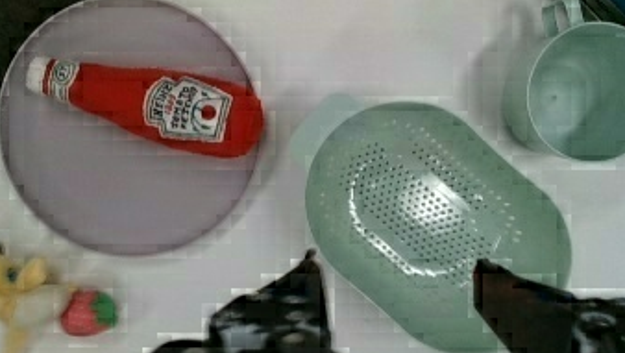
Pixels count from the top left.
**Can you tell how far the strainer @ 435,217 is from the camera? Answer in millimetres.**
535 mm

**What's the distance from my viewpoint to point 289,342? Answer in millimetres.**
107 mm

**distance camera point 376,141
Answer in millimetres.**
530 mm

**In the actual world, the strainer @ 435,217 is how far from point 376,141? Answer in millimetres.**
89 mm

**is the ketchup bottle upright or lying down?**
It's lying on its side.

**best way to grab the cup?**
Pinch the rim or grip the handle.

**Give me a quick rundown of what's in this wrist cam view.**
A red Heinz ketchup bottle sits on a round greyish-purple plate at left, with a green perforated strainer and a green cup to the right on a white surface. A small yellowish toy and a red strawberry-like item are at the lower left. Dark gripper fingers show at the bottom edge.

